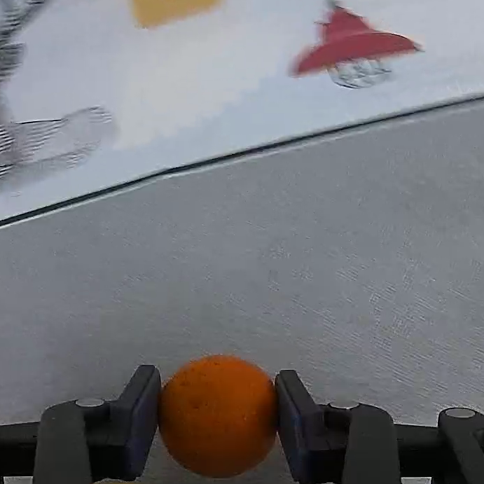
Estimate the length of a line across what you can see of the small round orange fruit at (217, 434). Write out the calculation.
Actual size ~ 3.2 cm
Endpoints: (217, 355), (217, 477)
Apparent size = 477 - 355 = 122 px
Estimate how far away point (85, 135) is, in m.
0.32
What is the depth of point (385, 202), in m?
0.23
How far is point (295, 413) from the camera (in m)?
0.11
